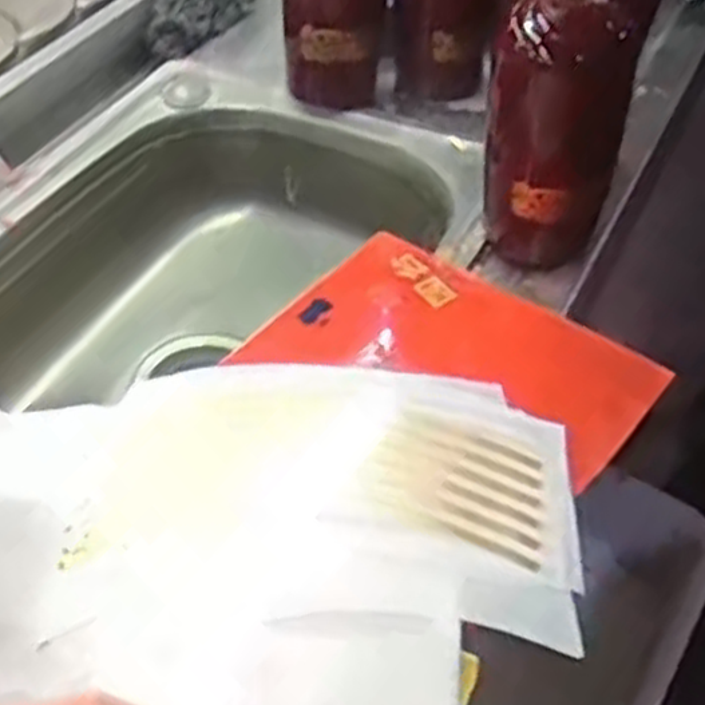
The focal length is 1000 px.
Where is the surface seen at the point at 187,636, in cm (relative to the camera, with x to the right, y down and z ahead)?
(-7.9, 13.5, 48.3)

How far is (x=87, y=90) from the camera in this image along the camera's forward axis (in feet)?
2.767

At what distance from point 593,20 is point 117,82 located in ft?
1.511

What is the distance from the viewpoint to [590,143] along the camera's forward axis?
0.620 metres

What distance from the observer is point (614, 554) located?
3.698ft

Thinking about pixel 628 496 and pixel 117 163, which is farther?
pixel 628 496

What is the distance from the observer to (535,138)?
62.4 cm

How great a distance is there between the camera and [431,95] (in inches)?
32.78

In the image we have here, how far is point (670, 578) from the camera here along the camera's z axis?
3.539ft

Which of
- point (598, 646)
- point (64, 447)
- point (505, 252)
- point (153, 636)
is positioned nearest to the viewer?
point (153, 636)

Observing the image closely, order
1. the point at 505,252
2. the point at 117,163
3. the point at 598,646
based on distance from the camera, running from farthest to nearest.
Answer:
the point at 598,646
the point at 117,163
the point at 505,252

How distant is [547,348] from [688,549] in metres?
0.560

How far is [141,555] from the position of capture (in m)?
0.506

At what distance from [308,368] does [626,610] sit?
0.647 metres

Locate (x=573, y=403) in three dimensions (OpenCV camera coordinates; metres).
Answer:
(0.129, 0.029, 0.591)

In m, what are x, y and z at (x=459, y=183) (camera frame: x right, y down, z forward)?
(0.081, -0.127, 0.746)

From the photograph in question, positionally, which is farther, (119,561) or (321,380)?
(321,380)

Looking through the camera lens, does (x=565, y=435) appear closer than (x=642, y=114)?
Yes

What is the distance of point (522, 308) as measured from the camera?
64.0 centimetres

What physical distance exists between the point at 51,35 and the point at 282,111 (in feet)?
0.744

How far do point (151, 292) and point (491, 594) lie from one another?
0.411 meters

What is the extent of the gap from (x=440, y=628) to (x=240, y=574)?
0.335 feet

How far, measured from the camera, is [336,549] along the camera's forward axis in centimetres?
51.8
